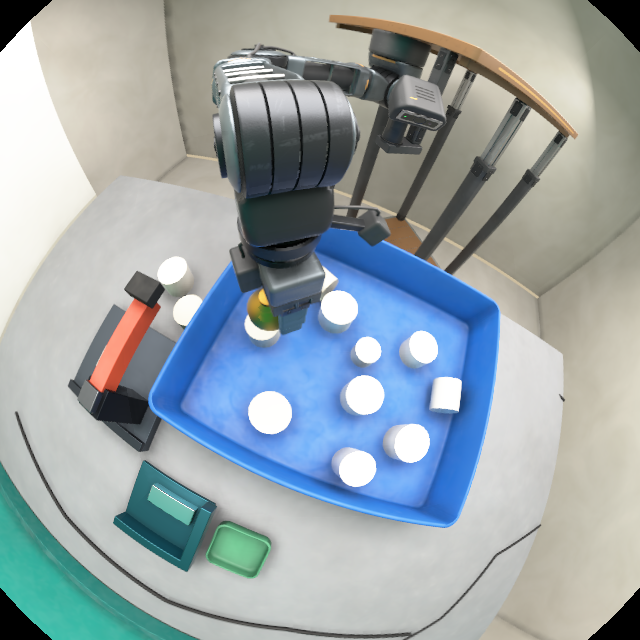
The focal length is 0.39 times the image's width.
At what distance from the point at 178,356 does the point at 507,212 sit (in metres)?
1.246

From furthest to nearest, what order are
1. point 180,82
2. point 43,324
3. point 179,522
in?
point 180,82 → point 43,324 → point 179,522

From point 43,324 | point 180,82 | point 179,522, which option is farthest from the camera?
point 180,82

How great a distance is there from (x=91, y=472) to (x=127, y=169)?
2035mm

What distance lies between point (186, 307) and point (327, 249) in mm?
320

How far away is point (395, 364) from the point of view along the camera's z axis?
1.580ft

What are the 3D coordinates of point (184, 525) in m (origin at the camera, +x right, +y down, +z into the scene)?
(-0.246, 0.373, 0.300)

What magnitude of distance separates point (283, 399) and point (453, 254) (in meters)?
1.812

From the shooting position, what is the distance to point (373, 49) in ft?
1.113

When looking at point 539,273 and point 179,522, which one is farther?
point 539,273

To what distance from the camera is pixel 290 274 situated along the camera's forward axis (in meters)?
0.199

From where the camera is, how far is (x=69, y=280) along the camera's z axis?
454 millimetres

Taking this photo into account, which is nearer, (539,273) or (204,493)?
(204,493)

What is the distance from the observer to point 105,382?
0.252 meters

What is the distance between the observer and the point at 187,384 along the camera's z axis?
0.400 m

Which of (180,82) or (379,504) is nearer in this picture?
(379,504)

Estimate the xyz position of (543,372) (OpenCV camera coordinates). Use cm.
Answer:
(67.5, 15.9, 53.5)

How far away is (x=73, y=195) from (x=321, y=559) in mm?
1272

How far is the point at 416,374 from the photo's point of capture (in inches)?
18.85

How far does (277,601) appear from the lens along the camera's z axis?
0.851ft

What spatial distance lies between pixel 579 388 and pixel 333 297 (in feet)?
5.953

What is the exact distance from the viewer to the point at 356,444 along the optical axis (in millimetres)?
411

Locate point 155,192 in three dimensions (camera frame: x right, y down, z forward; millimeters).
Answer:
(-523, -406, 608)
